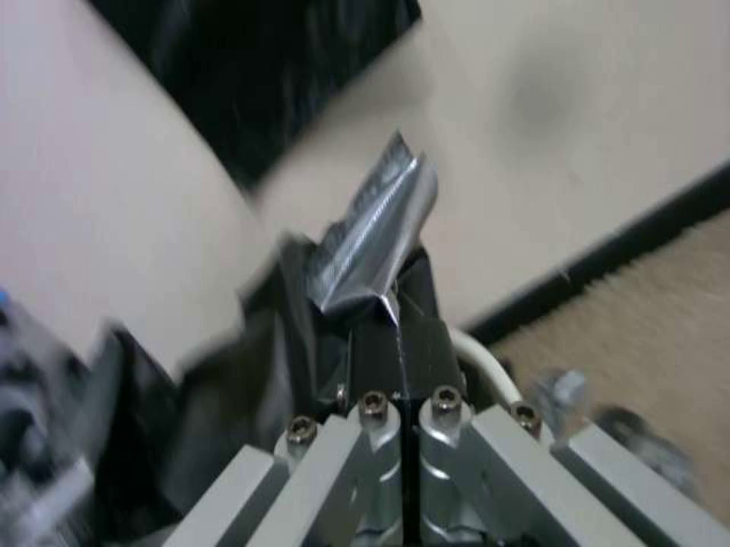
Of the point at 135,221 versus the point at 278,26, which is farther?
the point at 135,221

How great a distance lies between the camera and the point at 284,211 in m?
0.530

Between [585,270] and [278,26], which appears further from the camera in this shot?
[585,270]

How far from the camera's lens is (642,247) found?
1.727 ft

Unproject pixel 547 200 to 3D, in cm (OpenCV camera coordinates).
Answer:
(25.0, -7.9, 50.9)

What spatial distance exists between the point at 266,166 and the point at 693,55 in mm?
521

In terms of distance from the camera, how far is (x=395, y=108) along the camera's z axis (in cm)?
46.5

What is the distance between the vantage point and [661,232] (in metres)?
0.515

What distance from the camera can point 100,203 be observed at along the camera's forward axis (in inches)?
20.81

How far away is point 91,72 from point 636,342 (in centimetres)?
73.6

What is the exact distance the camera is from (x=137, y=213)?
53.4 centimetres

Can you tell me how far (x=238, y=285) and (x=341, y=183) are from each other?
0.704 ft

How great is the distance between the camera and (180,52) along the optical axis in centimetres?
42.5

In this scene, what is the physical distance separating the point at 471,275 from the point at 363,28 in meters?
0.315

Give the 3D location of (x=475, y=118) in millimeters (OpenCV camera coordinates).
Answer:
(138, -150, 464)

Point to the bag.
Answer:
[376,235]

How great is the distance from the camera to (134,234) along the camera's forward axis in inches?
21.65
